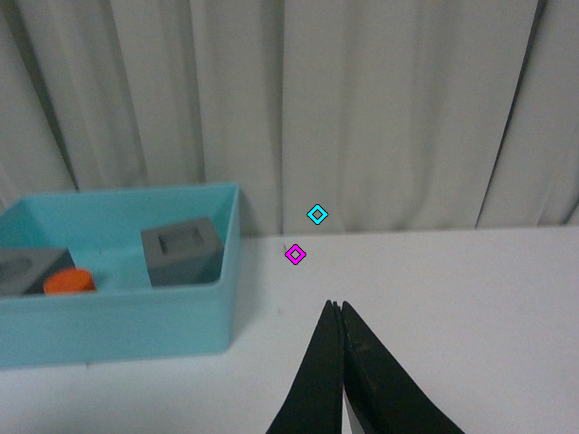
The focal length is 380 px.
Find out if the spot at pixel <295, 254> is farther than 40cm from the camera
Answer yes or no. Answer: Yes
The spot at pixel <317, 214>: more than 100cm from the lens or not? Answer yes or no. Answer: No
